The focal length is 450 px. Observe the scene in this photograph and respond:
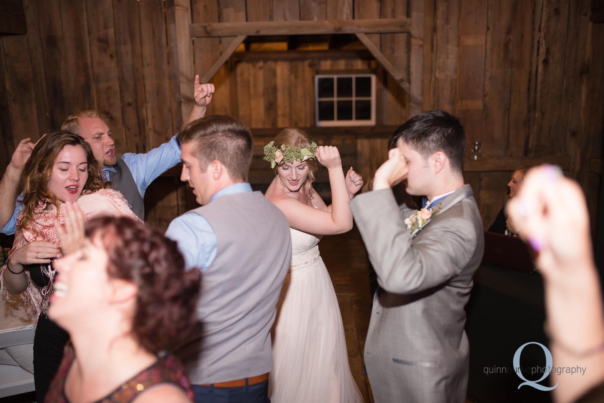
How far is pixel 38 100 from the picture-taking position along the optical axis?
4.89 m

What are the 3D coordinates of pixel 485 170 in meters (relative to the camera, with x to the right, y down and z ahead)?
(1.97, -0.33, 4.86)

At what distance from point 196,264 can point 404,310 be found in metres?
0.74

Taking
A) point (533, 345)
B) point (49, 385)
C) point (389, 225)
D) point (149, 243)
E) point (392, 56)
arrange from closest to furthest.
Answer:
point (149, 243)
point (389, 225)
point (49, 385)
point (533, 345)
point (392, 56)

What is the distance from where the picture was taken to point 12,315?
251 cm

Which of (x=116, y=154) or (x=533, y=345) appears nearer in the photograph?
(x=533, y=345)

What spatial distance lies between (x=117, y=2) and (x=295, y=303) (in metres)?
3.90

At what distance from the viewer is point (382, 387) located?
1.66 meters

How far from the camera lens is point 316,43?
807 cm

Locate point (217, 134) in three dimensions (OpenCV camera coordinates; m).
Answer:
(-0.28, -0.22, 1.49)

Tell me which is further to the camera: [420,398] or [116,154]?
[116,154]

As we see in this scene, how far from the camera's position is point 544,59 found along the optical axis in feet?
15.4

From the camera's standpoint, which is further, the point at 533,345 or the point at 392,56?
the point at 392,56

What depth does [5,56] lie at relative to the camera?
4805mm

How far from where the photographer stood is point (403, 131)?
160 cm

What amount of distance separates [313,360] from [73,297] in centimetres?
168

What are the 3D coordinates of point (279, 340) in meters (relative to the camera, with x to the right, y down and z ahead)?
(-0.12, 0.76, 2.45)

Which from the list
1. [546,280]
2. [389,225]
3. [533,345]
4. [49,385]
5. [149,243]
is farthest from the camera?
[533,345]

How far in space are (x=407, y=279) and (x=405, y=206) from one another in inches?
36.3

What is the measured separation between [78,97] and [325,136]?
15.0ft

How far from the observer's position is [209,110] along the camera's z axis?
26.6 ft

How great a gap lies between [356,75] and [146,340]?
7.95 meters

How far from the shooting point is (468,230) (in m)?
1.46
